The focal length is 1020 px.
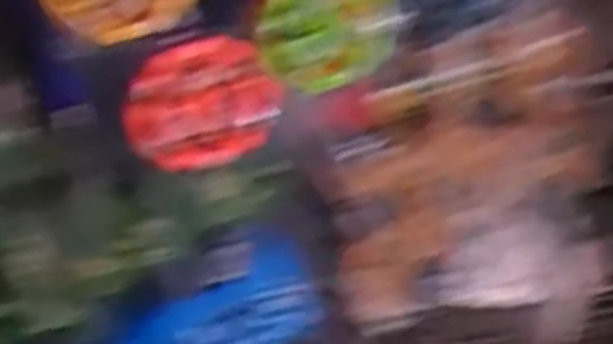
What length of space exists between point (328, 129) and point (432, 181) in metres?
0.062

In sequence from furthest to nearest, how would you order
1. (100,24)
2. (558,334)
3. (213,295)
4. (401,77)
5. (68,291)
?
(558,334) → (401,77) → (213,295) → (68,291) → (100,24)

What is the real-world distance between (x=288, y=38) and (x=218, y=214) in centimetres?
9.5

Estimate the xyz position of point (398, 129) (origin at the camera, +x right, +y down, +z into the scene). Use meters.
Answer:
(0.043, -0.020, 0.475)

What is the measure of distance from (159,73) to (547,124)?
239 millimetres

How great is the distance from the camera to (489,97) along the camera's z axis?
0.488 metres

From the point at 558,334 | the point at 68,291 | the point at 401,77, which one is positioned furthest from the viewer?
the point at 558,334

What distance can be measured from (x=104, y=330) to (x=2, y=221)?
6.8cm

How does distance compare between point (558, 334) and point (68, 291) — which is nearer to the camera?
point (68, 291)

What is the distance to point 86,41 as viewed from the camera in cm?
33.2

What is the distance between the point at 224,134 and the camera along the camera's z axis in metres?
0.348

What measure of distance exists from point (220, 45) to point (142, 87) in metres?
0.028

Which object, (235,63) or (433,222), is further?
(433,222)

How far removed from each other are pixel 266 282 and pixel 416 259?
0.077 metres

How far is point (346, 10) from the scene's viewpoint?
0.350m

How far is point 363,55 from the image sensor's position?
366mm

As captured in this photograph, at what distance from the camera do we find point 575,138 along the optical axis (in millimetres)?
508

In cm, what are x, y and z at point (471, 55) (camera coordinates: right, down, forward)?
(7.7, -5.5, 47.3)

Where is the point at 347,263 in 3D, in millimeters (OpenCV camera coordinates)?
(19, 42, 470)

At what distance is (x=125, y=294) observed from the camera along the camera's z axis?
1.329ft

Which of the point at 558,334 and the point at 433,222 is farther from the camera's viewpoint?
the point at 558,334

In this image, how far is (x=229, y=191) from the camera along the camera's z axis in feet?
1.365

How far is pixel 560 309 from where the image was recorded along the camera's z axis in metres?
0.605
